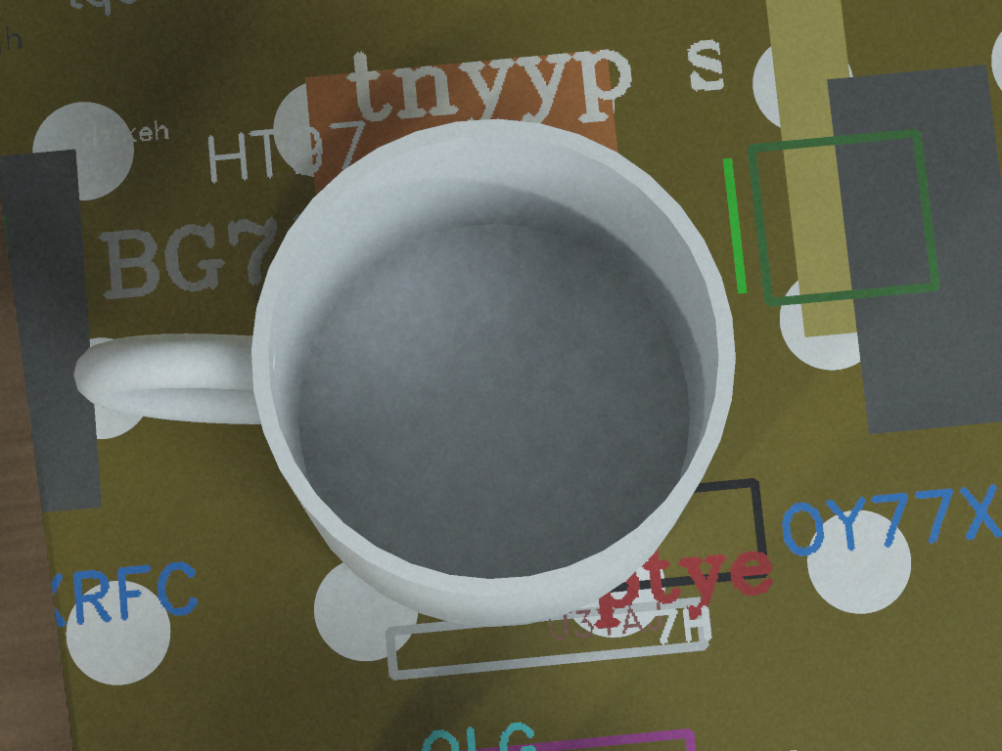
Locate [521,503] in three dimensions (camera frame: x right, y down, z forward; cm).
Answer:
(0.4, 2.6, 55.3)

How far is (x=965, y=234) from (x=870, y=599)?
0.261ft

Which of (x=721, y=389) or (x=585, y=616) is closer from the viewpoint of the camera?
(x=721, y=389)

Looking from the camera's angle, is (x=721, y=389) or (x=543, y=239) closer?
(x=721, y=389)

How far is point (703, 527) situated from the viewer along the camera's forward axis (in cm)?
55.6

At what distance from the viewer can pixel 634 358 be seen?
0.558 meters

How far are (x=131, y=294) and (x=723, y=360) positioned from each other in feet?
0.469

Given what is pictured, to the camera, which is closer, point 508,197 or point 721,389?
point 721,389

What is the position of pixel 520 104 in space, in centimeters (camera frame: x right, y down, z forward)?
(0.4, -5.7, 57.1)

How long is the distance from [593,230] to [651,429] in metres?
0.044

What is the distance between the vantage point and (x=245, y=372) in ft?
1.617

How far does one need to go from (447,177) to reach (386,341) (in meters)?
0.053

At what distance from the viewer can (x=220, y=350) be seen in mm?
492

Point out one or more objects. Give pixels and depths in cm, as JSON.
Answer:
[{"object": "mug", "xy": [471, 369], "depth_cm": 55.8}]

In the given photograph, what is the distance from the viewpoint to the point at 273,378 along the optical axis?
0.491 m

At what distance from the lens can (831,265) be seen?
22.26 inches

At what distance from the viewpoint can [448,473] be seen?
0.554m

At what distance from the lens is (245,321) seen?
1.848 feet
